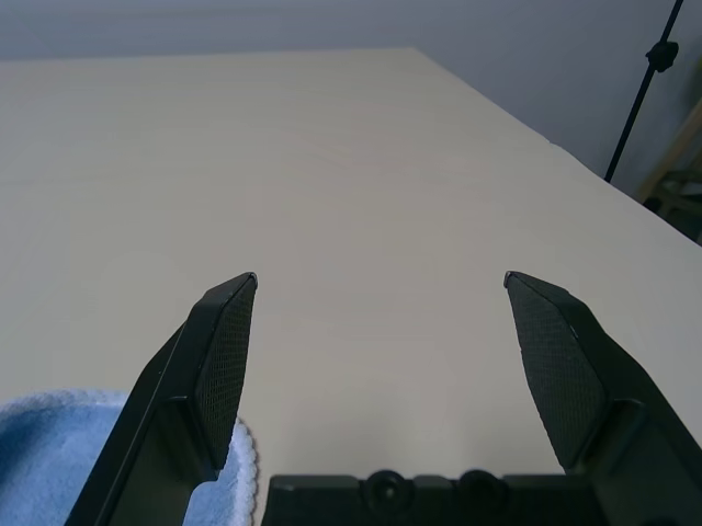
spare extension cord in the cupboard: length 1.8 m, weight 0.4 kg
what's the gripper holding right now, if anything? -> nothing, it's empty
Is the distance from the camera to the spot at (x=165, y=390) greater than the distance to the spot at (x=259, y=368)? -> No
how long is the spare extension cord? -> the spare extension cord is 1.8 m long.
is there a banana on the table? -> no, there's no banana on the table.
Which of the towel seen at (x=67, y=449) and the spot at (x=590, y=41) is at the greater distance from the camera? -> The spot at (x=590, y=41)
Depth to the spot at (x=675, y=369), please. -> 24.7cm
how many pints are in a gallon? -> there are 8 pints in a gallon.
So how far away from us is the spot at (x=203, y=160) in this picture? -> 44.4cm
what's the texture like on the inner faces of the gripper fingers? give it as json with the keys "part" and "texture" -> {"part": "inner faces of the gripper fingers", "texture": "fine grid-like texture"}
